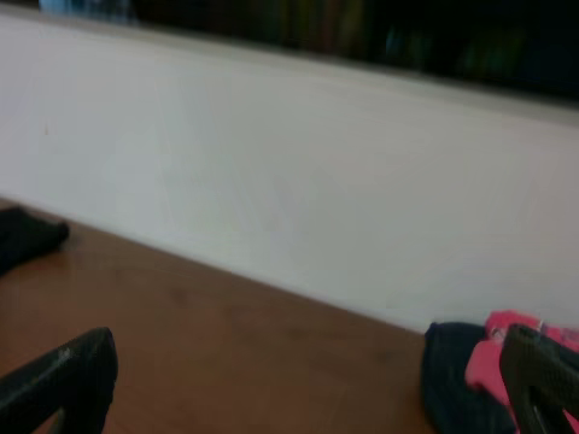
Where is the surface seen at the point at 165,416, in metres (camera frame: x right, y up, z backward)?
(-0.131, -0.212, -0.420)

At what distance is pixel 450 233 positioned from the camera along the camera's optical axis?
56.3 cm

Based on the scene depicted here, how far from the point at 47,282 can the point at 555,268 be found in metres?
0.740

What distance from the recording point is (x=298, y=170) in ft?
2.006

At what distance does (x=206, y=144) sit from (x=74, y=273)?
0.294 meters

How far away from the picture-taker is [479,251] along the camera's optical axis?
0.557 metres

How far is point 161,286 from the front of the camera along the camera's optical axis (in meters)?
0.637

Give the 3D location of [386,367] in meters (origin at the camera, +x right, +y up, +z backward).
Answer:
(0.136, -0.209, -0.540)

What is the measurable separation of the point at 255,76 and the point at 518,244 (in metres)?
0.454

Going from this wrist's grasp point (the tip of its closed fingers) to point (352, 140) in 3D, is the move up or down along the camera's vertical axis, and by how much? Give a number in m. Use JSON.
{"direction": "up", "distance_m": 0.147}

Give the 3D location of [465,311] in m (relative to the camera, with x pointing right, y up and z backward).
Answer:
(0.270, -0.146, -0.590)

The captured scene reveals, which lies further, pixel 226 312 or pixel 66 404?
pixel 226 312

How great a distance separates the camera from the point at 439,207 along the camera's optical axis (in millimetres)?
557

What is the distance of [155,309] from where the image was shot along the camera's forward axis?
0.580 meters

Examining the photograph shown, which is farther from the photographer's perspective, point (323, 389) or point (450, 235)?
point (450, 235)

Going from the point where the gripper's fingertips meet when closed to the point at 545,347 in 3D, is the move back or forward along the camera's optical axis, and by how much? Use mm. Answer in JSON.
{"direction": "back", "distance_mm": 18}

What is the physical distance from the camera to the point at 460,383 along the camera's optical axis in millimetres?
393

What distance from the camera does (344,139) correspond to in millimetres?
574

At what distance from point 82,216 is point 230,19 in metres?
0.476

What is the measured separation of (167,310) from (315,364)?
230 mm

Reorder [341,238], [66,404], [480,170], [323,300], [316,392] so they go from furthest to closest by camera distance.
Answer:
[323,300] → [341,238] → [480,170] → [316,392] → [66,404]

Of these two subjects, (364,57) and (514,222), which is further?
(364,57)

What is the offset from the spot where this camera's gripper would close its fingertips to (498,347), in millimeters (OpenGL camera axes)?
(213, -101, -299)

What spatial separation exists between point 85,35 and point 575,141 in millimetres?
765

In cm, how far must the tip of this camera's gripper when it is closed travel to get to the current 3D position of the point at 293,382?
43.1

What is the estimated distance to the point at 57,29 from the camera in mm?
683

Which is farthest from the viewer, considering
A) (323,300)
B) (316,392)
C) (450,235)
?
(323,300)
